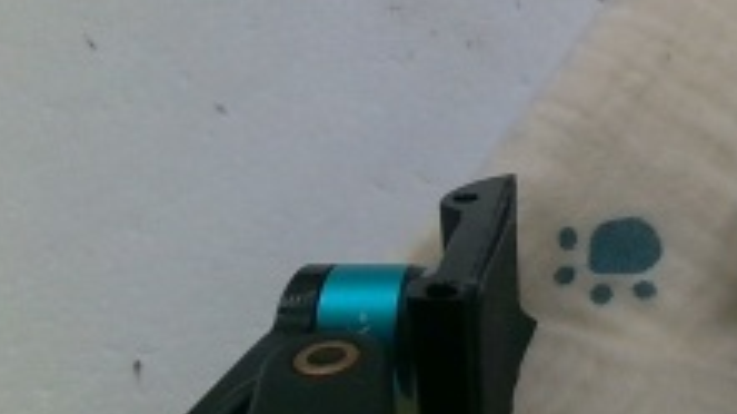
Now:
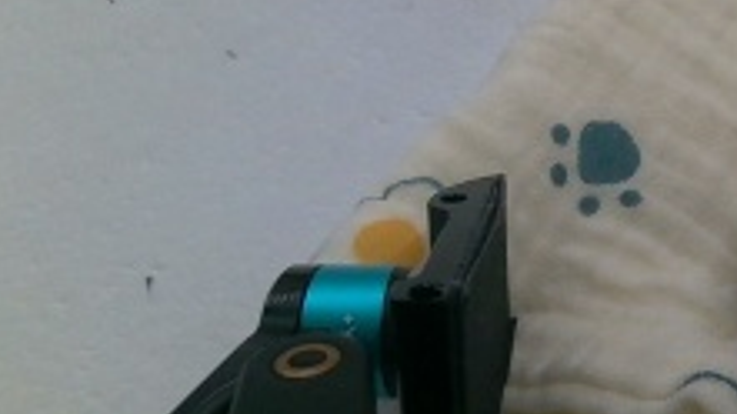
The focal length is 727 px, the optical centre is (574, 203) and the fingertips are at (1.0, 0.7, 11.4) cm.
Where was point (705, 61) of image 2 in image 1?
[730, 145]
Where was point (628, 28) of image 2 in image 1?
[647, 114]
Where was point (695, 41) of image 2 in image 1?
[719, 121]
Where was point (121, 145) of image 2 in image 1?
[105, 212]
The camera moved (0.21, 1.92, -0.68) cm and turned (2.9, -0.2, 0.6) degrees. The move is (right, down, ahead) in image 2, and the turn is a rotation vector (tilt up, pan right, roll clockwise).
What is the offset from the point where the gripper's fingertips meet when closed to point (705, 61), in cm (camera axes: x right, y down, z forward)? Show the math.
Match in image 1: (730, 145)
Lens distortion: small
Without the rotation = (730, 145) rotated by (-2.9, 0.2, -0.6) degrees = (732, 180)
Parallax in y = 180 - 61 = 119 px
Pixels from centre = 180 - 203 = -23 px
Depth = (focal length * move down - pixels from centre * move ahead) / parallax = (727 * 1.92 - (-23) * (-0.68)) / 119 = (1395.84 - 15.64) / 119 = 1380.2 / 119 = 11.6 cm
Right of the camera = (x - centre x) * depth / focal length = (705 - 574) * 11.6 / 727 = 2.1 cm
Down from the camera = (y - centre y) * depth / focal length = (61 - 203) * 11.6 / 727 = -2.3 cm
Offset = (right, down, depth) - fingertips = (2.1, -2.3, 11.6) - (1.0, 0.7, 11.4) = (1.1, -3.0, 0.2) cm
Between the fingers? no
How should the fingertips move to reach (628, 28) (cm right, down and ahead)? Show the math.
Match in image 1: (647, 114)
Lens distortion: small
Without the rotation = (647, 114) rotated by (-2.9, 0.2, -0.6) degrees = (648, 150)
Parallax in y = 150 - 28 = 122 px
Pixels from centre = 150 - 203 = -53 px
Depth = (focal length * move down - pixels from centre * move ahead) / parallax = (727 * 1.92 - (-53) * (-0.68)) / 122 = (1395.84 - 36.04) / 122 = 1359.8 / 122 = 11.1 cm
Right of the camera = (x - centre x) * depth / focal length = (628 - 574) * 11.1 / 727 = 0.8 cm
Down from the camera = (y - centre y) * depth / focal length = (28 - 203) * 11.1 / 727 = -2.7 cm
Offset = (right, down, depth) - fingertips = (0.8, -2.7, 11.1) - (1.0, 0.7, 11.4) = (-0.2, -3.4, -0.3) cm
Between the fingers? no
